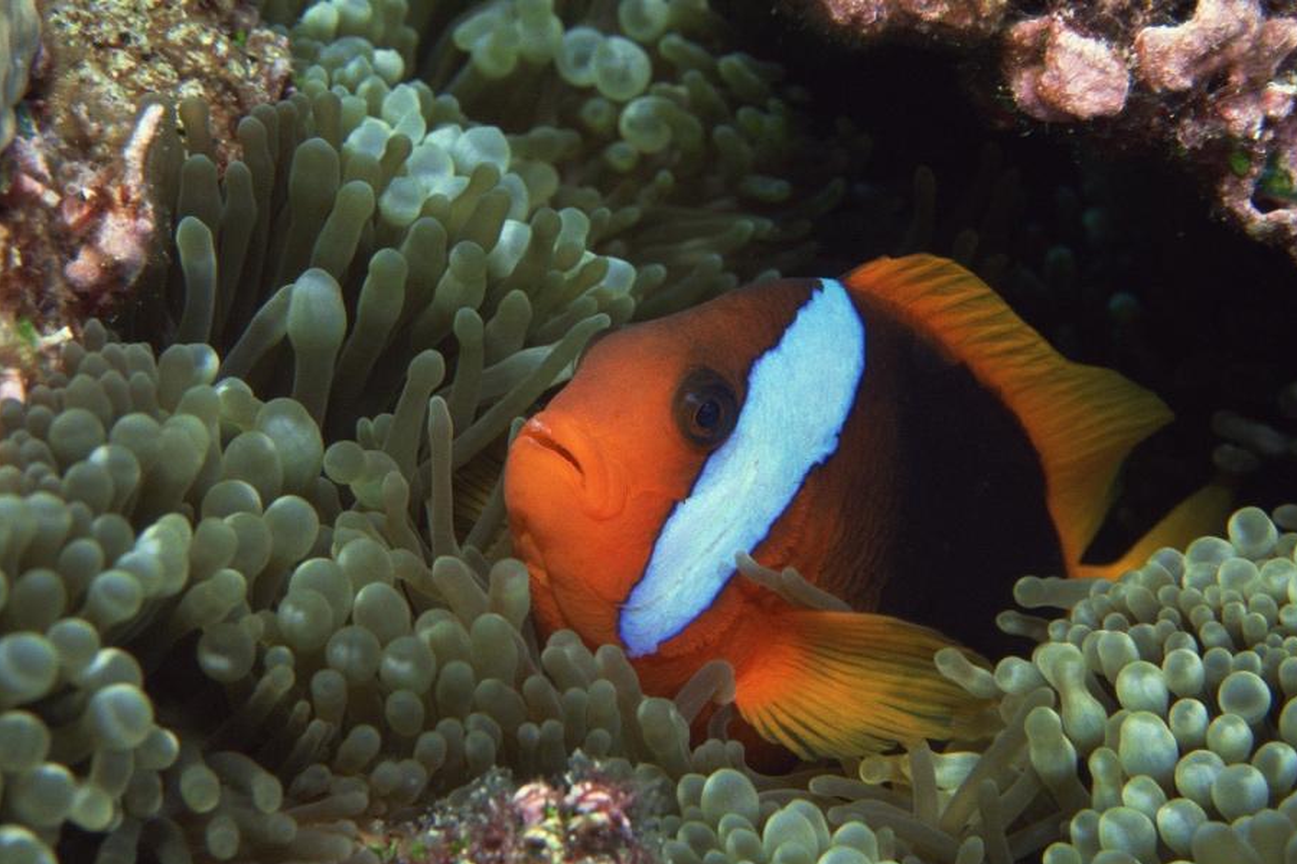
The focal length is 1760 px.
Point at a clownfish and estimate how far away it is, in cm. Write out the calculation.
Pixel: (801, 489)
Edges: (515, 551), (1169, 411)
Apparent size = sqrt((1169 - 515)^2 + (551 - 411)^2) = 669 px
Real size: about 7.5 cm
Distance = focal length * real size / apparent size = 1760 * 7.5 / 669 = 19.7 cm
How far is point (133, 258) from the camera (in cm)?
19.2
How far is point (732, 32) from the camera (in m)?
0.27
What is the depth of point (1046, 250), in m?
0.30
